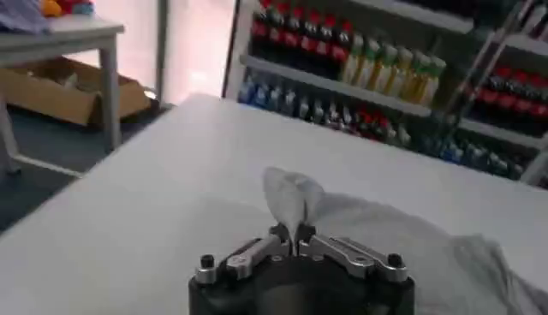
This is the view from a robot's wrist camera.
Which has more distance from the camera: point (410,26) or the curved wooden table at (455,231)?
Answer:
not in this picture
